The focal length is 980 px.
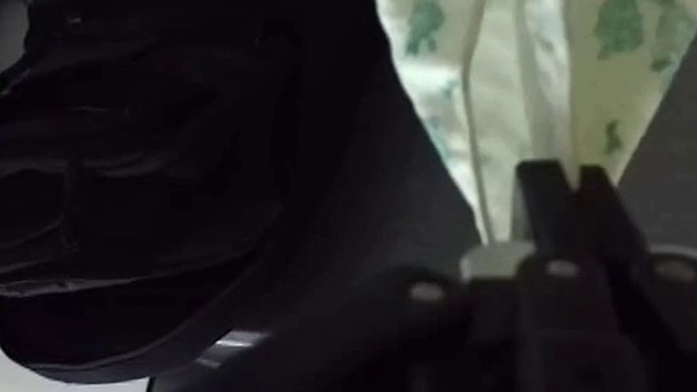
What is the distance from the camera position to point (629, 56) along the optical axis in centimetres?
16.9

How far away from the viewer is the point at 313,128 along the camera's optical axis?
0.663 m

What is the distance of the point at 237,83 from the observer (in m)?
0.638

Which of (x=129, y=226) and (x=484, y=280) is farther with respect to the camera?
(x=129, y=226)

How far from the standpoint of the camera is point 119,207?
0.625m

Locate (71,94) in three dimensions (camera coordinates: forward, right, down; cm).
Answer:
(69.1, -19.4, -7.2)

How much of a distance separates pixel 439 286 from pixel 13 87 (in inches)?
25.60

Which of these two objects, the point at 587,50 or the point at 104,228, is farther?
the point at 104,228

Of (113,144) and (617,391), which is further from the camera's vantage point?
(113,144)

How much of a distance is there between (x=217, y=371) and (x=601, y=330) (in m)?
0.043

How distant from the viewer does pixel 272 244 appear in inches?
25.10

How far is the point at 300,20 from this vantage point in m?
0.690

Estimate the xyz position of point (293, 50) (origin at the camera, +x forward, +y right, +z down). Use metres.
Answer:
(0.676, -0.038, -0.102)

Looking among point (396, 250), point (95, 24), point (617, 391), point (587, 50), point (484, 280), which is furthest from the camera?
point (95, 24)

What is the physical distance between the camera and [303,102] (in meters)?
0.660

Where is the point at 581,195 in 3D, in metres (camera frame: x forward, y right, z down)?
(0.154, 0.037, 0.000)

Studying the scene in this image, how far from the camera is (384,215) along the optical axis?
0.692 meters

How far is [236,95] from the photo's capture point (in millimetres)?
631

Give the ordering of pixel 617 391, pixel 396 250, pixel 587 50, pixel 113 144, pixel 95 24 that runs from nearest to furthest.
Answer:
1. pixel 617 391
2. pixel 587 50
3. pixel 113 144
4. pixel 396 250
5. pixel 95 24

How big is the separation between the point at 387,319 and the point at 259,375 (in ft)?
0.058

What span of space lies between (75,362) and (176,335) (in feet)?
0.308

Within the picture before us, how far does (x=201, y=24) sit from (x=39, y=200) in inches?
6.45

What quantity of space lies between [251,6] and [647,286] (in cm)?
59.9
